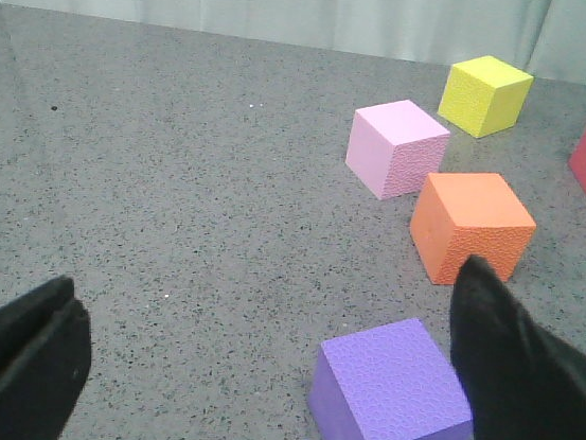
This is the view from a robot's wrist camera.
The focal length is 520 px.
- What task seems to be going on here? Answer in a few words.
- Picking up blocks
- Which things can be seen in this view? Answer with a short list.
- Colored blocks, speckled gray surface, dark gripper fingers
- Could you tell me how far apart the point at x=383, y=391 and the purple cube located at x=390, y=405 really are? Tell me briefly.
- 0.3 in
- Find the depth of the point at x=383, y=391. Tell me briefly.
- 10.1 in from the camera.
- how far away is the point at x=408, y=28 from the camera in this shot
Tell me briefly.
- Roughly 26.9 in.
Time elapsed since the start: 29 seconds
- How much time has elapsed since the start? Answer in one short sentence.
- 29 seconds have elapsed.
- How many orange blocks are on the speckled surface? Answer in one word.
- One
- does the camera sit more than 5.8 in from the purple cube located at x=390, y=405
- yes
